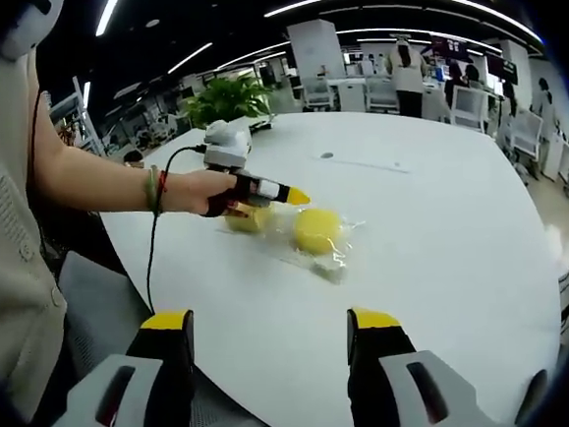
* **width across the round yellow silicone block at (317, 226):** 0.071 meters.
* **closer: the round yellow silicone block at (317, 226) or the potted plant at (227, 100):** The round yellow silicone block.
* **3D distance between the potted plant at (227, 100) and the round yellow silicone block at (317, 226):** 0.674 meters.
